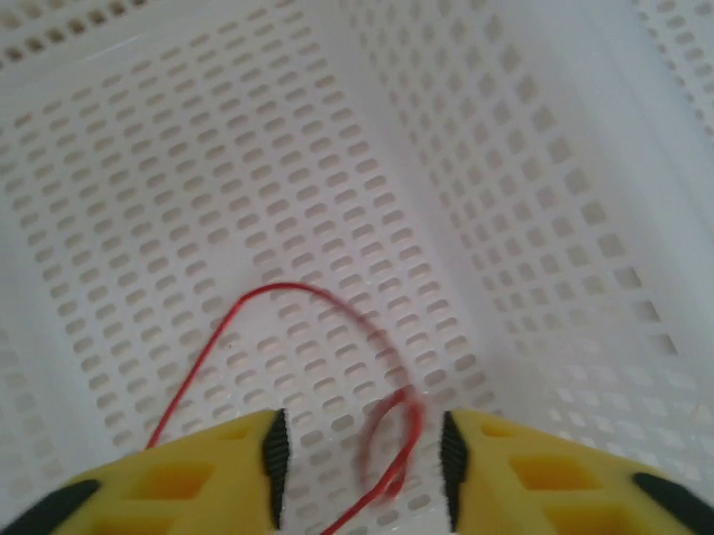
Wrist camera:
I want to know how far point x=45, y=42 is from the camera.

Roughly 20.3 centimetres from the viewpoint.

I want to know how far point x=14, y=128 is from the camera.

Roughly 21.1 centimetres from the viewpoint.

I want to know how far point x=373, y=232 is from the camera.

Roughly 20.6 centimetres from the viewpoint.

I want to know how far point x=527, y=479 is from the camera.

Roughly 7.2 centimetres from the viewpoint.

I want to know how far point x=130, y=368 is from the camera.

Roughly 20.2 centimetres from the viewpoint.

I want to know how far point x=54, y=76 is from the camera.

Roughly 21.2 centimetres from the viewpoint.

